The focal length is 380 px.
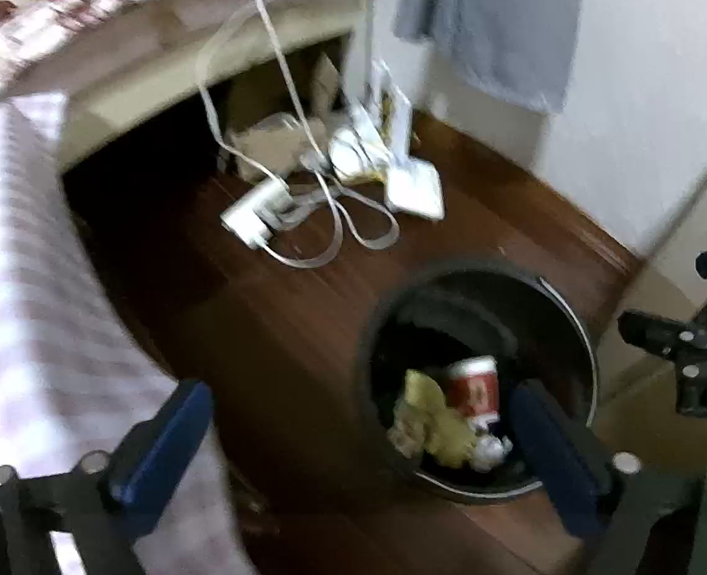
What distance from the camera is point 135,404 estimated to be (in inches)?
6.33

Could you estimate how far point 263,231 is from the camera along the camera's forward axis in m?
0.669

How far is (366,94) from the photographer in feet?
2.904

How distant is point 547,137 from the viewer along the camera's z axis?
622mm

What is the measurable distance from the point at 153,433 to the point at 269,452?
47.8 cm

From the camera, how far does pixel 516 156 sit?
710 millimetres

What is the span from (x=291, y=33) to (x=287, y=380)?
634 mm

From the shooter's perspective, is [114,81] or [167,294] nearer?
[114,81]

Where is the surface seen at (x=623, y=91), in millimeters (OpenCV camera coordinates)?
(441, -316, 443)

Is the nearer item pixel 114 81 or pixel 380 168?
pixel 114 81

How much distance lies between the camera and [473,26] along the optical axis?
0.409 meters

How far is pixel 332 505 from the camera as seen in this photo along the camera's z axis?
0.470 metres

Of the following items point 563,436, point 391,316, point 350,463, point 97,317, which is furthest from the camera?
point 350,463

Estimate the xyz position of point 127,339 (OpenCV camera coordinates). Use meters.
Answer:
(-0.149, 0.035, 0.217)

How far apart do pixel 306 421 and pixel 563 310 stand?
1.247ft

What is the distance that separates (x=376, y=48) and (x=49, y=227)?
2.700ft

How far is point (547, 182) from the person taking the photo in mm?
693

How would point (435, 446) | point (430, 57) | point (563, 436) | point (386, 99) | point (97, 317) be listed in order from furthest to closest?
point (386, 99) > point (430, 57) > point (435, 446) > point (97, 317) > point (563, 436)

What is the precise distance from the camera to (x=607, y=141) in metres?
0.526

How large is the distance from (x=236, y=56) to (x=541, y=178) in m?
0.638

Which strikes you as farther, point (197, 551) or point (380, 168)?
point (380, 168)

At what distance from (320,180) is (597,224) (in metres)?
0.577

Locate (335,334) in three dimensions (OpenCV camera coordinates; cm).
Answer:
(-2.9, 7.6, 61.0)
